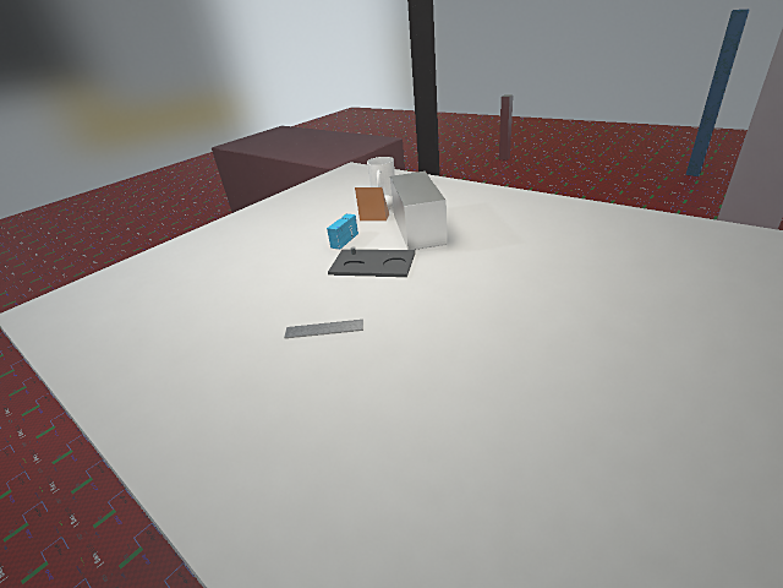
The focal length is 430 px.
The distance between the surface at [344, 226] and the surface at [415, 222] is 175mm.
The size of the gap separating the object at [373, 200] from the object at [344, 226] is 69mm.
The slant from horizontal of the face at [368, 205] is 90 deg.
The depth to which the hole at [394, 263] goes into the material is 4mm.
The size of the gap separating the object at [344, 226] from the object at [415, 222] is 101mm.
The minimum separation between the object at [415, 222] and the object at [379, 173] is 104mm.
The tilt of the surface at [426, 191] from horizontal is 0 deg.
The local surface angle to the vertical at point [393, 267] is 86 deg.
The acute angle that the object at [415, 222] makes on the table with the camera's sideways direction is 81 deg.
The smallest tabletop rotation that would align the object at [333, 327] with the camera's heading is 89 deg.
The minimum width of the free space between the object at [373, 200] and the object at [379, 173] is 90mm.
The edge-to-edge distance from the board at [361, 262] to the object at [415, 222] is 10mm.
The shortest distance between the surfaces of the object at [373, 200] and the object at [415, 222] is 14mm.
